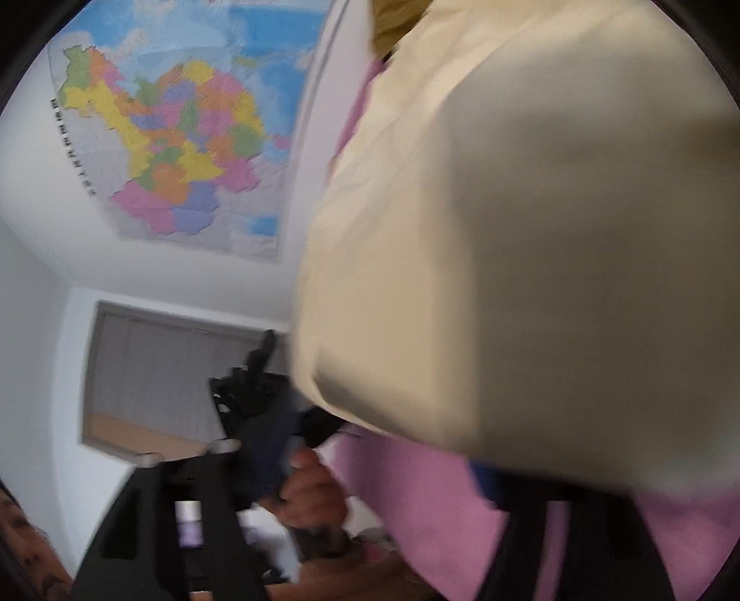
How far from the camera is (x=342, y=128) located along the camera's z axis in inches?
16.29

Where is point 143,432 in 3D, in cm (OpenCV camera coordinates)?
(-124.1, 62.4, 105.6)

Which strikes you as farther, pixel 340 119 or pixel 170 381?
pixel 170 381

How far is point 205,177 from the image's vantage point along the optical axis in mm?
508

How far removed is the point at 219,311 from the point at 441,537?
63.23 inches

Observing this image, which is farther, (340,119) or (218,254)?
(218,254)

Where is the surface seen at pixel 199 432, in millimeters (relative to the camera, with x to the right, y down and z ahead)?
(-913, 605, 1191)

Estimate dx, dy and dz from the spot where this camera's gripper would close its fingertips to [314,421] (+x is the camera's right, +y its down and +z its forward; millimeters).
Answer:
(-75, 96, 205)

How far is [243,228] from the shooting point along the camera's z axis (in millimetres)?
717

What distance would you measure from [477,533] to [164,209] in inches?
35.36

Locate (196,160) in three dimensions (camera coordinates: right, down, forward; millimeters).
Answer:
(-381, -337, 454)

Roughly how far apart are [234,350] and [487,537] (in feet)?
5.109

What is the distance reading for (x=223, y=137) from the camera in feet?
1.347

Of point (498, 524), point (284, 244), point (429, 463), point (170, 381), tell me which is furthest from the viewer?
point (170, 381)

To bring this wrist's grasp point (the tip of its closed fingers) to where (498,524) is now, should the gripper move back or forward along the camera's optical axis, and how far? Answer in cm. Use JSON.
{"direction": "back", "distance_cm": 3.3}

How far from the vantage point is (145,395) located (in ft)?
3.738

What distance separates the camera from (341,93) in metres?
0.343

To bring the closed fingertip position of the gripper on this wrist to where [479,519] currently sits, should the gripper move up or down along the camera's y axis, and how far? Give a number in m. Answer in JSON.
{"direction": "down", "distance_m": 0.067}

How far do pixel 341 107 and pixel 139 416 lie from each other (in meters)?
1.674

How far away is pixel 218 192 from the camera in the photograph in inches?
22.16

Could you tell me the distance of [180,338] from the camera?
4.308 ft

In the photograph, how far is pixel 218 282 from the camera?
105.7 centimetres

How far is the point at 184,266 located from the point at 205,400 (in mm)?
739

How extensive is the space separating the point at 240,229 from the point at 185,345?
3.203ft

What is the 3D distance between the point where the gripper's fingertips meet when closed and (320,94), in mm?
450

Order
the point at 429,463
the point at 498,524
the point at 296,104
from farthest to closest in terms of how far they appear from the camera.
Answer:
1. the point at 296,104
2. the point at 429,463
3. the point at 498,524

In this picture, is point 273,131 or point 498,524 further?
point 273,131
